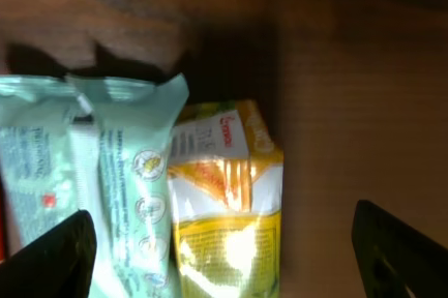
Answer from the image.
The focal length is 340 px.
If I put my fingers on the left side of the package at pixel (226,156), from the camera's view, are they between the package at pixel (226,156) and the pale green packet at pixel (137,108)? Yes
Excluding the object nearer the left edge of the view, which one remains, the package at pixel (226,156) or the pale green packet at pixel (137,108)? The package
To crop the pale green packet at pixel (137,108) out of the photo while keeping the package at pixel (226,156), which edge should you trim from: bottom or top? Top
